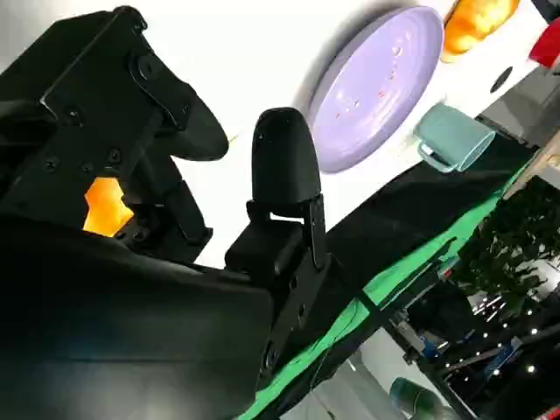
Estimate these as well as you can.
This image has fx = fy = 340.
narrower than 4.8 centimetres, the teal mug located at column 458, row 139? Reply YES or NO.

NO.

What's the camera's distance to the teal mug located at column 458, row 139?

52.7 centimetres.

